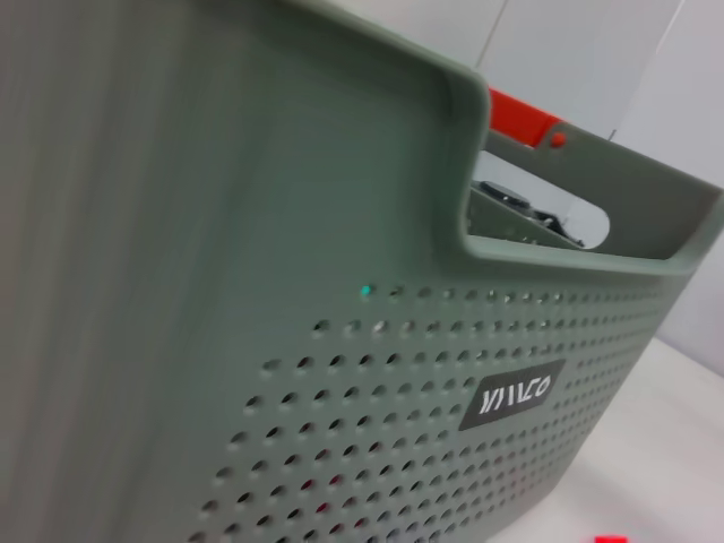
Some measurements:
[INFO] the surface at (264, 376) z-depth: 15.2 cm
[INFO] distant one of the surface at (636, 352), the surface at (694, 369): the surface at (694, 369)
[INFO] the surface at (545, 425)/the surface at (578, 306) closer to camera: the surface at (578, 306)
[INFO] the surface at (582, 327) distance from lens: 25.4 cm
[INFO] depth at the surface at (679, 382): 73.3 cm
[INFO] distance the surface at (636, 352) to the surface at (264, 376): 24.8 cm
